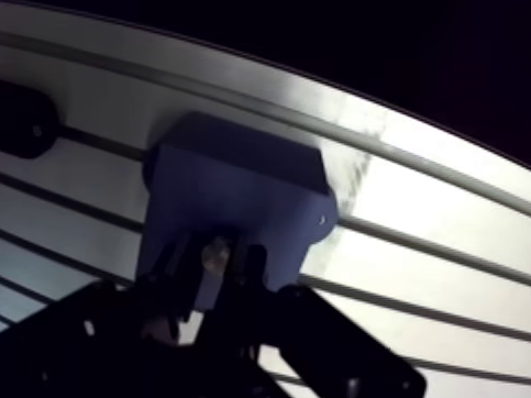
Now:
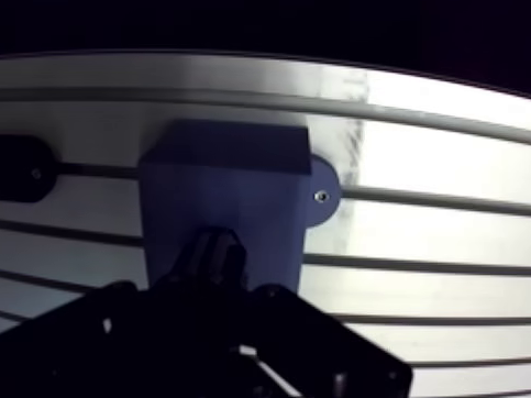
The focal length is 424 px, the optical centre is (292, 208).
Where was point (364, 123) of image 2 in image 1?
[371, 158]
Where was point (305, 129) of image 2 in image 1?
[318, 150]
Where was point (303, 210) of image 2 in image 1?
[309, 227]
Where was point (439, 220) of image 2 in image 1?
[417, 263]
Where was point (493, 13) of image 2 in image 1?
[497, 71]
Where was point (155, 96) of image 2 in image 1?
[176, 83]
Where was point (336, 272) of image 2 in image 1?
hidden
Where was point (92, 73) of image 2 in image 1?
[120, 44]
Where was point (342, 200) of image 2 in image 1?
[335, 226]
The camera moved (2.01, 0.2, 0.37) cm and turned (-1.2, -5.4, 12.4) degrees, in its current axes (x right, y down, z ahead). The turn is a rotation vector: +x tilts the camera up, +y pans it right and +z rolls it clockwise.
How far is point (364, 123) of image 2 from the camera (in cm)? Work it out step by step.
Same point in image 1: (371, 158)
Lens distortion: small
Corrected for the turn = (371, 158) rotated by (1.2, 5.4, -12.4) degrees = (399, 127)
Shift in x = 399 - 364 = 35 px
Pixels from centre = 399 - 292 = 107 px
Depth = (focal length * move right - pixels from centre * move ahead) / shift = (424 * 2.01 - 107 * 0.37) / 35 = (852.24 - 39.59) / 35 = 812.65 / 35 = 23.2 cm
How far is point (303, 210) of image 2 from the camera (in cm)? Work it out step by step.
Same point in image 1: (309, 227)
Lens distortion: small
Corrected for the turn = (309, 227) rotated by (1.2, 5.4, -12.4) degrees = (352, 210)
Shift in x = 352 - 303 = 49 px
Pixels from centre = 352 - 292 = 60 px
Depth = (focal length * move right - pixels from centre * move ahead) / shift = (424 * 2.01 - 60 * 0.37) / 49 = (852.24 - 22.2) / 49 = 830.04 / 49 = 16.9 cm
